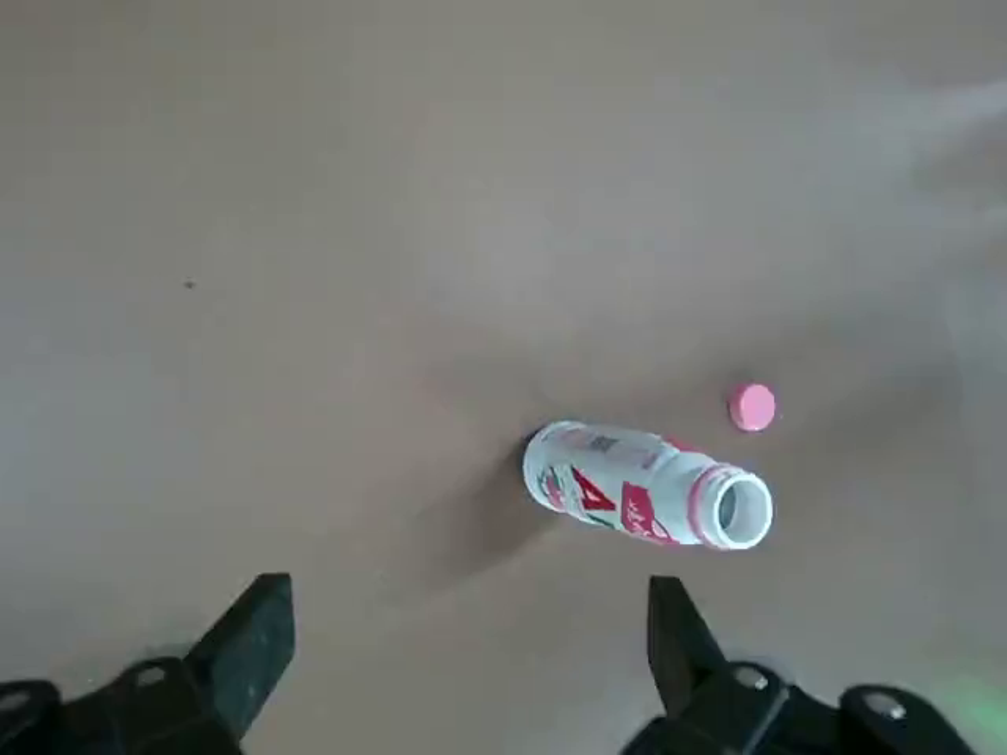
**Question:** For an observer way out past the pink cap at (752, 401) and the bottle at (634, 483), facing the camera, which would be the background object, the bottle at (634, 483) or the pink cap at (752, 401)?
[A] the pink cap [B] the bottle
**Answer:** B

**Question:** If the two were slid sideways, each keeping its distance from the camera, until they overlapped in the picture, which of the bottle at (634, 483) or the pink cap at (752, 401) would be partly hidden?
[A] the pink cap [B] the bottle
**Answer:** A

